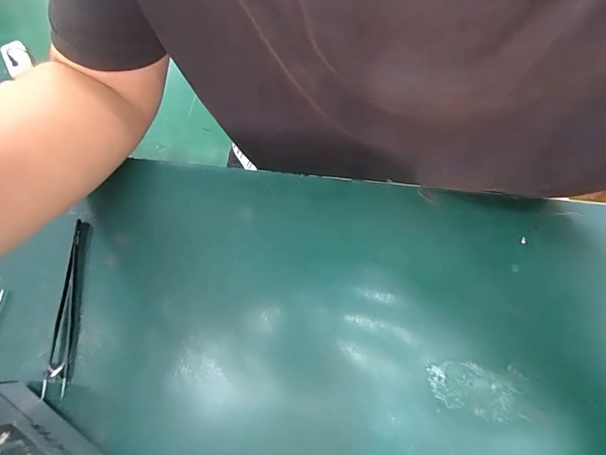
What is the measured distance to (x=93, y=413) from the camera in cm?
26.0

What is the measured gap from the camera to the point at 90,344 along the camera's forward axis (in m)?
0.276

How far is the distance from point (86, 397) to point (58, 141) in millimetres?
185

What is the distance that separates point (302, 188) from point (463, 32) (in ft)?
0.556

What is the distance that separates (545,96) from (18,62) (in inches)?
65.98

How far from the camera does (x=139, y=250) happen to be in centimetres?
30.5

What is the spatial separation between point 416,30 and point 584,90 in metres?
0.088

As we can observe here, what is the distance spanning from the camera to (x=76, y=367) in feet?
0.882

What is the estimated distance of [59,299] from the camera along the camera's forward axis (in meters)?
0.288

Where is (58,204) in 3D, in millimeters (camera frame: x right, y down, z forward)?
(-168, -16, 248)

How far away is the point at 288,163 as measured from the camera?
1.295ft

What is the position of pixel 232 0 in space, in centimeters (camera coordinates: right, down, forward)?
(-4.7, -15.3, 24.3)

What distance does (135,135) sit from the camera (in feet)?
1.075

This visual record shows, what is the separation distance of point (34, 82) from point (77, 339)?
0.195 m

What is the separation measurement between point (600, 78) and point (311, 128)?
0.704 feet

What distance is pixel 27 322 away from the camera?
284 millimetres

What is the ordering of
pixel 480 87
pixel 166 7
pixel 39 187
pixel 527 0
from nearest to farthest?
1. pixel 527 0
2. pixel 480 87
3. pixel 39 187
4. pixel 166 7

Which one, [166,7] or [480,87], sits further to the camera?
[166,7]

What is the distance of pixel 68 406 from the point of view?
10.20 inches

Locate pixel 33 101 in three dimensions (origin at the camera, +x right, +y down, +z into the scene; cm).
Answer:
(-19.0, -8.9, 25.5)

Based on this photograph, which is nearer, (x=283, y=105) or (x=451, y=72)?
(x=451, y=72)

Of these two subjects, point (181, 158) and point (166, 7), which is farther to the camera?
point (181, 158)

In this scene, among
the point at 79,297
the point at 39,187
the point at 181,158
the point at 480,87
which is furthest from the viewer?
the point at 181,158
